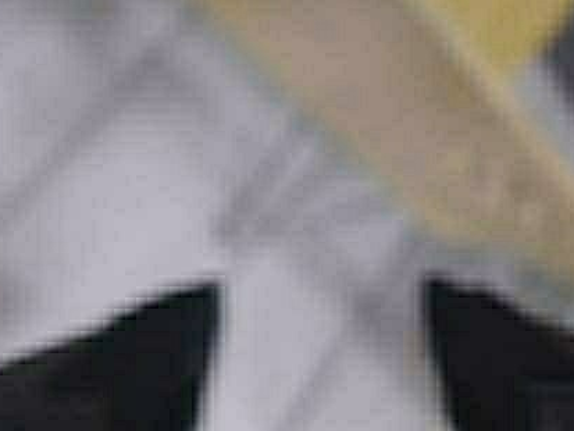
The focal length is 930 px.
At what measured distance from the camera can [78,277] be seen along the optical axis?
1187 mm

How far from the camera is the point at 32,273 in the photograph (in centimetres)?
115.7

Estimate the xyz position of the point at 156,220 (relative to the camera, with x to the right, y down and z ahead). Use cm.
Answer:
(-17.4, 0.7, 124.1)

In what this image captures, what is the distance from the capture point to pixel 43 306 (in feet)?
3.822

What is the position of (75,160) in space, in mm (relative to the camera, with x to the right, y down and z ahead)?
(-266, -69, 1182)

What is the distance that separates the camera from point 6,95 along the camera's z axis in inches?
44.67

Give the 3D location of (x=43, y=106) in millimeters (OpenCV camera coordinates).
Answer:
(-299, -134, 1158)

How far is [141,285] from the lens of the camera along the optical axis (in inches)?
48.20

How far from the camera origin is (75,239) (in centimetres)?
118.4

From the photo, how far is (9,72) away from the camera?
1135mm

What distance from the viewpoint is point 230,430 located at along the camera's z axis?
4.299ft

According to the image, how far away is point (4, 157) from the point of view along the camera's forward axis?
113.5cm
